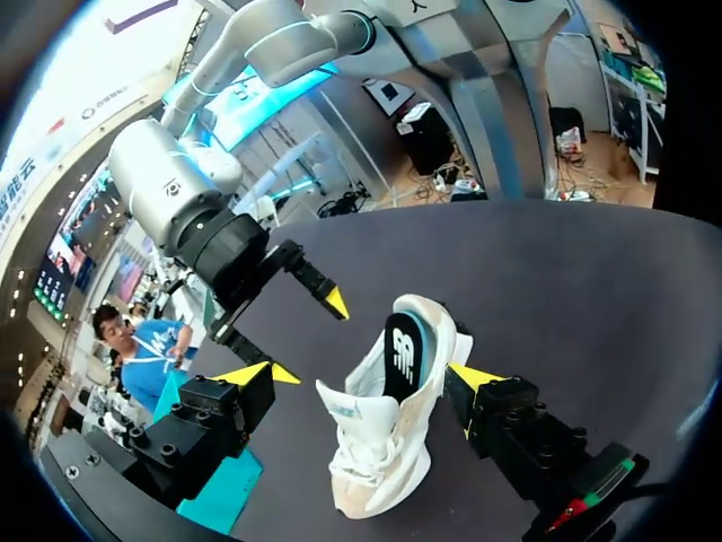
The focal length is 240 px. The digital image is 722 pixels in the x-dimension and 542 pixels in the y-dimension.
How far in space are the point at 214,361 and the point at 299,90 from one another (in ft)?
5.191

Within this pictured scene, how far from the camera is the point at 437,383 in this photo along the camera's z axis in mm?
212

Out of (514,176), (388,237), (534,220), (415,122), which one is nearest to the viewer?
(534,220)

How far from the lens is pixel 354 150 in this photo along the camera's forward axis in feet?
5.821

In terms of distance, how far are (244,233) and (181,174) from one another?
12.0cm

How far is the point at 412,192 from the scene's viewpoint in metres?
1.960

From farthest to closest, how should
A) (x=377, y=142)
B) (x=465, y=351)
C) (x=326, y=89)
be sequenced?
1. (x=377, y=142)
2. (x=326, y=89)
3. (x=465, y=351)

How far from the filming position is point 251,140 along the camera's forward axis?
3.308 m

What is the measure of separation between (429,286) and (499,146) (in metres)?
0.488

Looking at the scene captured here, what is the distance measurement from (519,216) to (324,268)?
0.449 meters

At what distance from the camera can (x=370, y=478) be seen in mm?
174

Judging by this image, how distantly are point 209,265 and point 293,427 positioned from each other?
0.337m

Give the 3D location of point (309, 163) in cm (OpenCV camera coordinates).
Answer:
(-66.3, -153.8, 293.1)

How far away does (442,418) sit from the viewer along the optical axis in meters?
0.246

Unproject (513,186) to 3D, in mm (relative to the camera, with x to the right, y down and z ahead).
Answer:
(484, -280, 591)

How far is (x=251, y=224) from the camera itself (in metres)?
0.172

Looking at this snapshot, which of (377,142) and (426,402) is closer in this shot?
(426,402)

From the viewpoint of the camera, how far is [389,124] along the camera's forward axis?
178.0 centimetres

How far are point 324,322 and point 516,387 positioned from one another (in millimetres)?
428

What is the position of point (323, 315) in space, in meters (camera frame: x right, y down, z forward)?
(-0.073, 0.080, 0.484)

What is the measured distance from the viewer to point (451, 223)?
1.421 ft

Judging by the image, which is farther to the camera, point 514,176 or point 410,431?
point 514,176

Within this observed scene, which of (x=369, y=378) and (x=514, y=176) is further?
(x=514, y=176)
